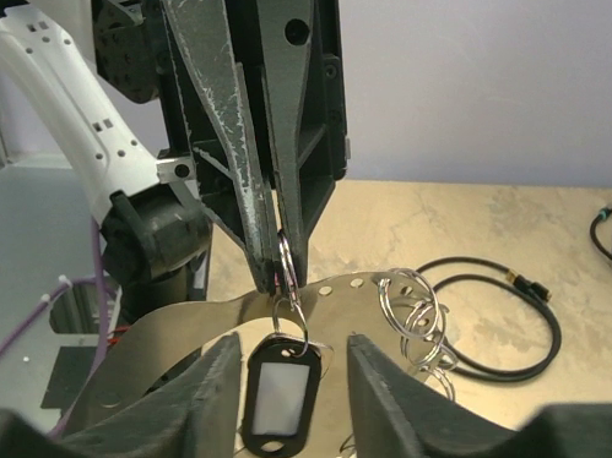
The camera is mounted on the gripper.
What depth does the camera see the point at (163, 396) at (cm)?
The depth is 9.3 centimeters.
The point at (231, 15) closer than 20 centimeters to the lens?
Yep
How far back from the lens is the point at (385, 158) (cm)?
It's about 78.5 centimeters away.
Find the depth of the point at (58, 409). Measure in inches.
Its depth is about 17.5 inches.
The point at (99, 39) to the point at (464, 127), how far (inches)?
~22.2 inches
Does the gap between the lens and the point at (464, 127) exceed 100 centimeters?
Nope
